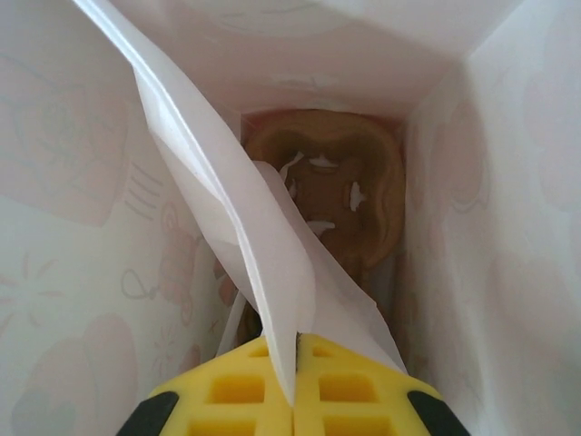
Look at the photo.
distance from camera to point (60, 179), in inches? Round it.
About 4 inches
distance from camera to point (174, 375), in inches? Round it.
About 7 inches
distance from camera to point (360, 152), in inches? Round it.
About 10 inches
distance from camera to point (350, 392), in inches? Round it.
About 3 inches
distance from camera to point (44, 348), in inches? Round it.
About 4 inches
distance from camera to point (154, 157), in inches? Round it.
About 6 inches
